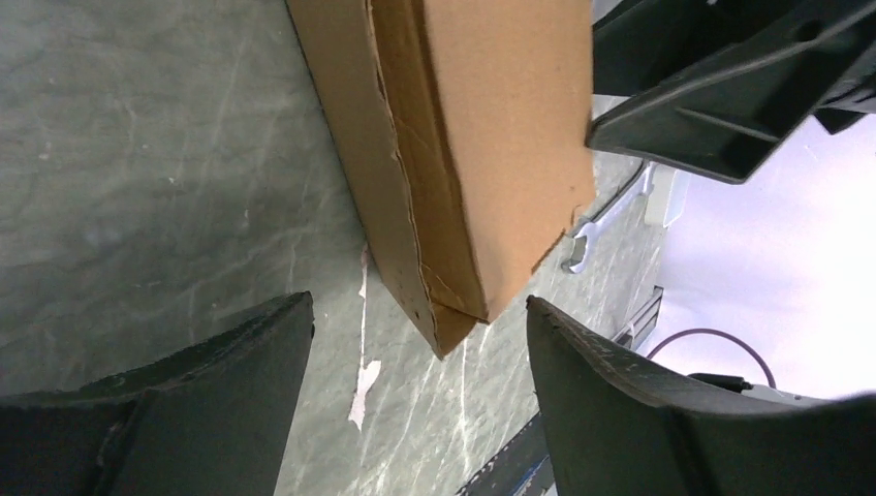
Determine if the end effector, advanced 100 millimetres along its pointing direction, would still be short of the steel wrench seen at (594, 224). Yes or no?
Yes.
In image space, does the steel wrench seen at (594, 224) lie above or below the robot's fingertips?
Above.
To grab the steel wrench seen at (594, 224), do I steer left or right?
Right.
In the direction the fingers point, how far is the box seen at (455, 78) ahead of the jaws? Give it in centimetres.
2.8 centimetres.
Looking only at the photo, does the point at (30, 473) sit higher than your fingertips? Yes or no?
No.
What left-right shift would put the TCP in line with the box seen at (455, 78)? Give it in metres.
Right: 0.011 metres.
